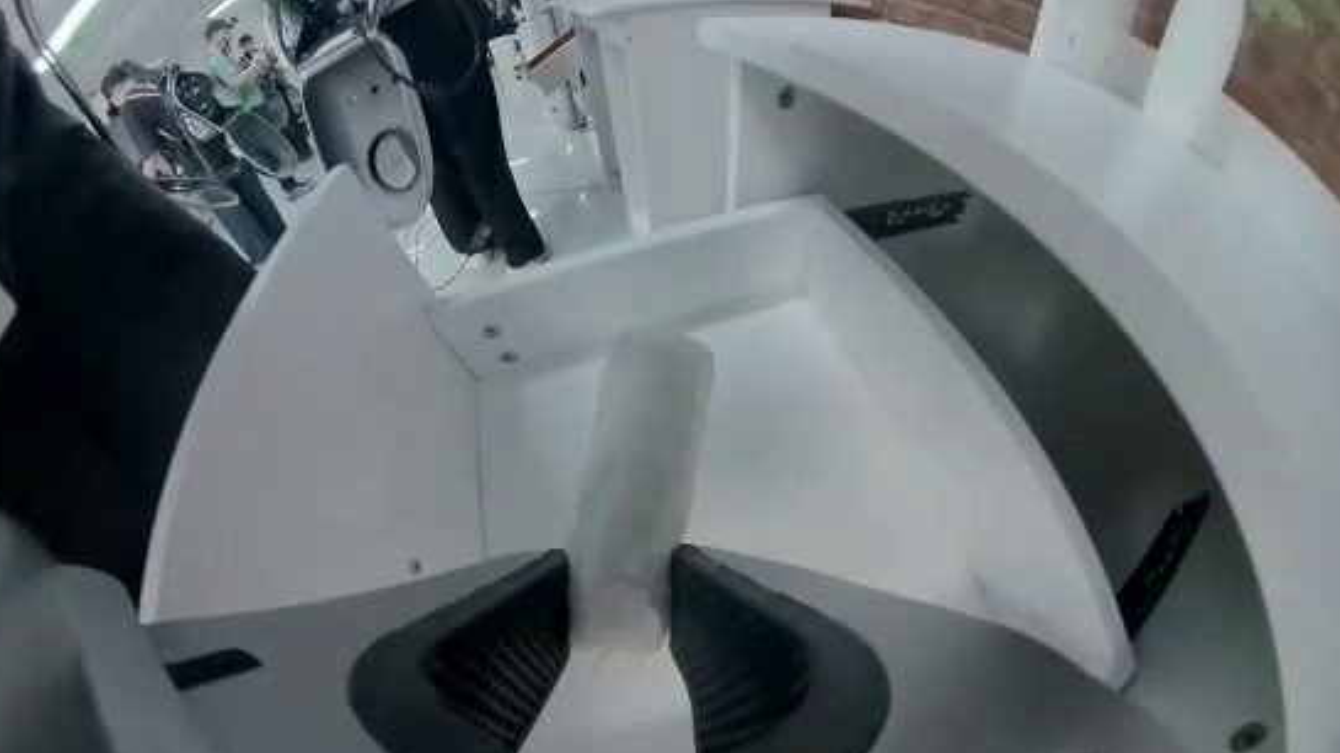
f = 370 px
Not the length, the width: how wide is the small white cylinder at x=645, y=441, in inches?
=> about 1.2 in
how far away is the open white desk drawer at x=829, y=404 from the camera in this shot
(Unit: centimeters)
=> about 23.2 cm
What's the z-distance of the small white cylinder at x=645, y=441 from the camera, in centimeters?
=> about 9.8 cm
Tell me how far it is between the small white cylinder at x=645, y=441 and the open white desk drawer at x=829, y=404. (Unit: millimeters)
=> about 186 mm
